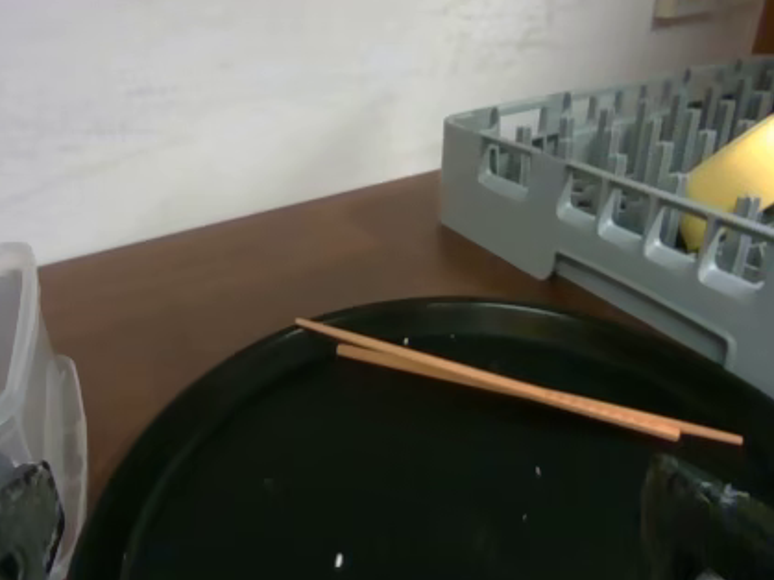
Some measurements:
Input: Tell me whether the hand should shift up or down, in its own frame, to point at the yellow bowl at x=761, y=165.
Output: down
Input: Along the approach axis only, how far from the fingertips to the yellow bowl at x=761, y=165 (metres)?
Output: 0.323 m
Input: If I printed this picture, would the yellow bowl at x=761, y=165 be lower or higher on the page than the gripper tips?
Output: higher
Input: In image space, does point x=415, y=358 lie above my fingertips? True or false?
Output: true
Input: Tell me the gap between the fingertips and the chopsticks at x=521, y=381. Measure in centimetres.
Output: 30.3 cm
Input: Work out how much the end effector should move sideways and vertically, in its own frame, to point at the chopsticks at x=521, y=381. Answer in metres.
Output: right by 0.106 m, down by 0.151 m
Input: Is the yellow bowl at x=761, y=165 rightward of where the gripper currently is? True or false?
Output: true
